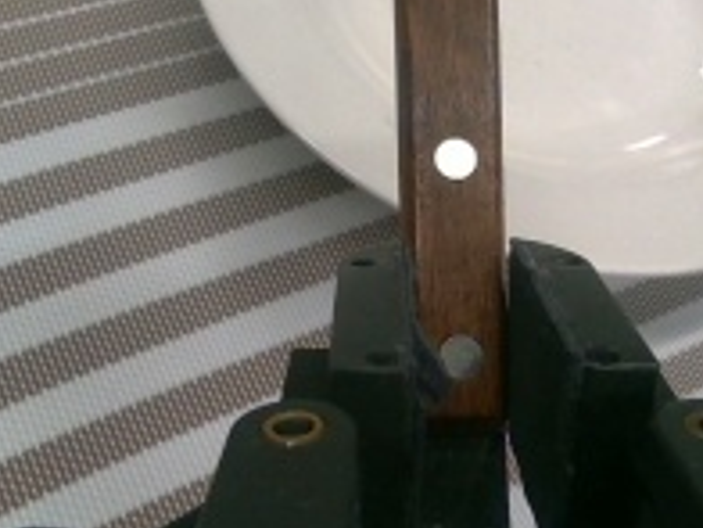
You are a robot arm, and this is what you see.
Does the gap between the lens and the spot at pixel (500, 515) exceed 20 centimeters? no
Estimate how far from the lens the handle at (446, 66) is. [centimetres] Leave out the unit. 10.3
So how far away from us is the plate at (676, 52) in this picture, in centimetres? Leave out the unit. 25.0
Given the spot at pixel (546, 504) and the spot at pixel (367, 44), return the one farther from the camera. spot at pixel (367, 44)
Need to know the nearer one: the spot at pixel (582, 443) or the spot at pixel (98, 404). spot at pixel (582, 443)
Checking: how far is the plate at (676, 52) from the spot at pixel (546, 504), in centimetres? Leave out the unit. 20.9
